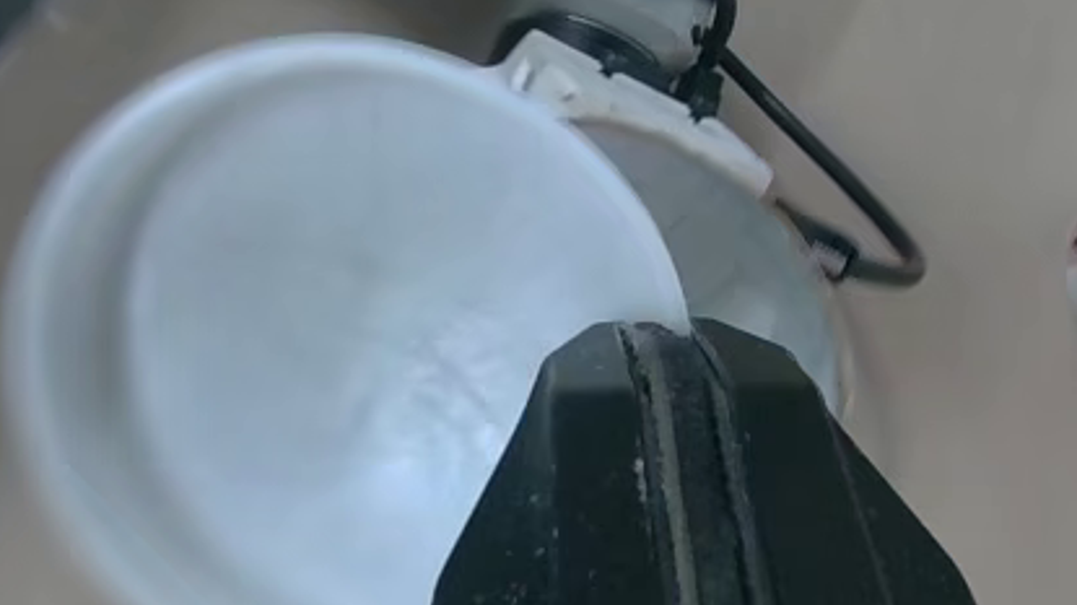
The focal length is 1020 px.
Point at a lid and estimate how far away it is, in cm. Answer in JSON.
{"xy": [323, 479], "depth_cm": 11.4}
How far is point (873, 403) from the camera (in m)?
0.293
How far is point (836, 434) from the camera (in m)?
0.073
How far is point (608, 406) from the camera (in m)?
0.072
